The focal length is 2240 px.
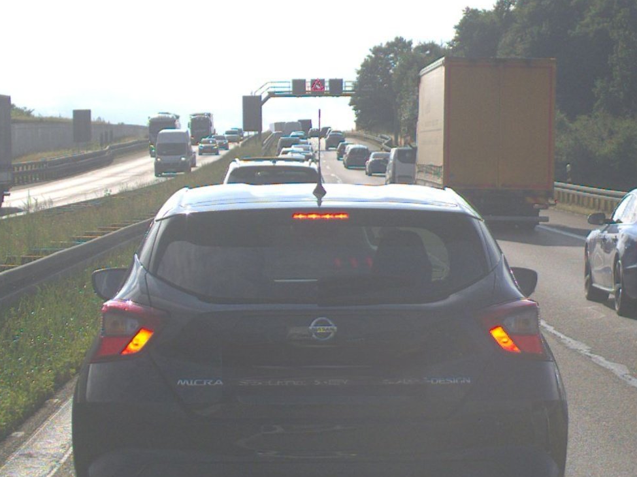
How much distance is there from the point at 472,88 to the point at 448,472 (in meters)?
43.6

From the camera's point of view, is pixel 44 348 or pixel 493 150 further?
pixel 493 150

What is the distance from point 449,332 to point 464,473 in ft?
1.54

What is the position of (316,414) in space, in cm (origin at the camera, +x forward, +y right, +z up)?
(735, -1, -57)

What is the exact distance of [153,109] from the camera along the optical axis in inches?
300

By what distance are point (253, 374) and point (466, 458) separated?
0.82 meters

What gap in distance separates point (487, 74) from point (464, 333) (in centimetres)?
4344

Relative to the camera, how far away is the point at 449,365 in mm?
7599

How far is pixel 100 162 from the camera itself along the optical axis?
7.62 meters

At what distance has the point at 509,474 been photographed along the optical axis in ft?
24.2

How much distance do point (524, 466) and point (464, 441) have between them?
221 mm

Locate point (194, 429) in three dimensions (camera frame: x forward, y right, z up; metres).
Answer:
(7.43, -0.41, -0.63)

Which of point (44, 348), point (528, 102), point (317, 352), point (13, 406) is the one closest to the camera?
point (317, 352)

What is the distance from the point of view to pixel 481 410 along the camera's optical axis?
24.8 ft

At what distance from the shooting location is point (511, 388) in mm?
7593

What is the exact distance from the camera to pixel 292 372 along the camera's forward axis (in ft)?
24.4

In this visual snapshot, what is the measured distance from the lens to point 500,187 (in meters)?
50.7

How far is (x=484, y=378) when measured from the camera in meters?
7.68

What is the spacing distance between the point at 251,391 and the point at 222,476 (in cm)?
36

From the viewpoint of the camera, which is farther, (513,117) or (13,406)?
(513,117)

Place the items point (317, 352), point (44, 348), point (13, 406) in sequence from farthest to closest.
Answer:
point (44, 348), point (13, 406), point (317, 352)

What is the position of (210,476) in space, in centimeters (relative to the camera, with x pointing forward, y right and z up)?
(758, -36, -80)

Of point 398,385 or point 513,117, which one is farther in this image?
point 513,117
